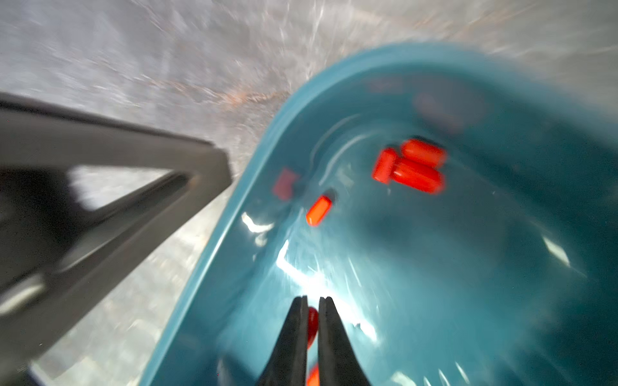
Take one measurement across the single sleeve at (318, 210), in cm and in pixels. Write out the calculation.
Real size ~ 2.0 cm
Edges: (308, 224), (328, 197)
Size in the image = sqrt((328 - 308)**2 + (224 - 197)**2) = 34 px
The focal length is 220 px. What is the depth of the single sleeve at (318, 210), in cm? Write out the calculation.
Depth = focal length * real size / size in the image = 220 * 2.0 / 34 = 12.9 cm
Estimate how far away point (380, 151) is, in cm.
12.3
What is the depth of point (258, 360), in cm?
15.8
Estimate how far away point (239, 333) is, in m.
0.159
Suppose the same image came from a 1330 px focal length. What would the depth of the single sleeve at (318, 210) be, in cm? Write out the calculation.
Depth = focal length * real size / size in the image = 1330 * 2.0 / 34 = 78.2 cm
